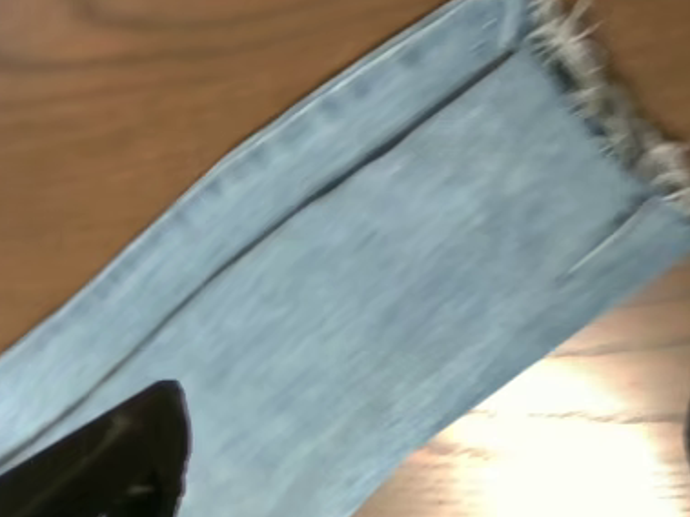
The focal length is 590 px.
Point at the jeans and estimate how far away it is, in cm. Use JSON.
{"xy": [461, 201], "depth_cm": 24.4}
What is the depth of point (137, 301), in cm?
31.1
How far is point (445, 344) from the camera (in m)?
0.26
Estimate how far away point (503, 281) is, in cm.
24.4
